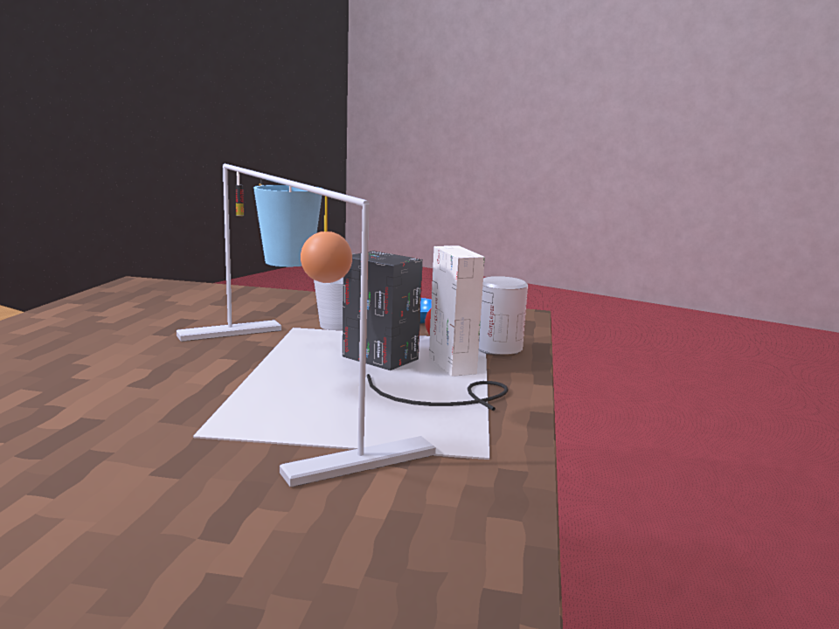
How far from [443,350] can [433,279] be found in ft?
0.342

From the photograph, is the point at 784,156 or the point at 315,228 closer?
the point at 315,228

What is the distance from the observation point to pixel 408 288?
98.6 cm

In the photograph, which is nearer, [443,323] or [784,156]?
[443,323]

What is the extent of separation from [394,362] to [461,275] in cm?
15.8

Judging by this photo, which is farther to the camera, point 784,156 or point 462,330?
point 784,156

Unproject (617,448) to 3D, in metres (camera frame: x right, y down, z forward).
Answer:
(0.637, 0.432, 2.266)

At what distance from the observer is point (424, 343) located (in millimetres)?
1117

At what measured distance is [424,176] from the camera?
4.882 m

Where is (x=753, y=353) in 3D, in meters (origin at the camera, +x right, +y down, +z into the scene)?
(1.583, 0.184, 3.334)

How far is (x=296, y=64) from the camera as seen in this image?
4.573 metres

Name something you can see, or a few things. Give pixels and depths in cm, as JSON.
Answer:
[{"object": "box", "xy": [384, 309], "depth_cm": 97.3}, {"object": "cup", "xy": [286, 222], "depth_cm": 83.6}]

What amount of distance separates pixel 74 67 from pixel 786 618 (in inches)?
137.97

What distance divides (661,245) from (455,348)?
349.8 cm

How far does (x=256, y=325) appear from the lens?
114.3 cm

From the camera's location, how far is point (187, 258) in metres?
4.072

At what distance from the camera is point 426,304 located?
128.8cm

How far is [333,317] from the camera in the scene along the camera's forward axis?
1.166 m
